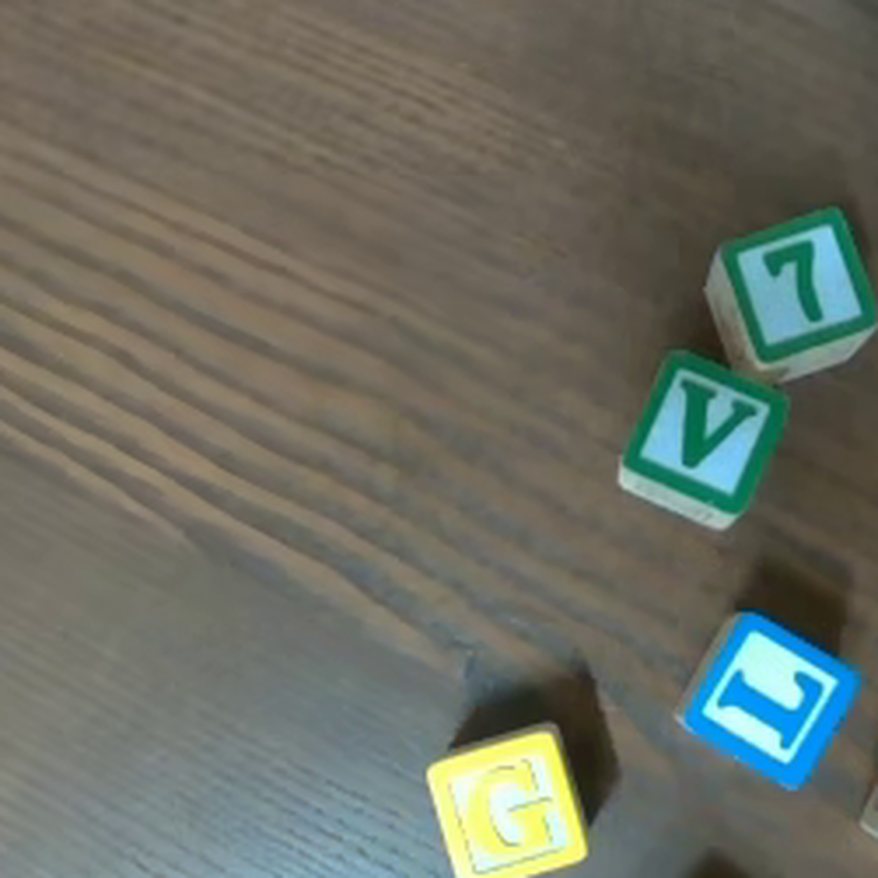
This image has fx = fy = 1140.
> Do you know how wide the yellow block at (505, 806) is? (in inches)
1.2 inches
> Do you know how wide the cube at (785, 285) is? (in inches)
1.3 inches
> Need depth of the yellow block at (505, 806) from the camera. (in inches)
10.0 inches
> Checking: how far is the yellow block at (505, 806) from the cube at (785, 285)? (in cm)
13.4 centimeters
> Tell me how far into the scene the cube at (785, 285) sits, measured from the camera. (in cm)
25.8 centimeters
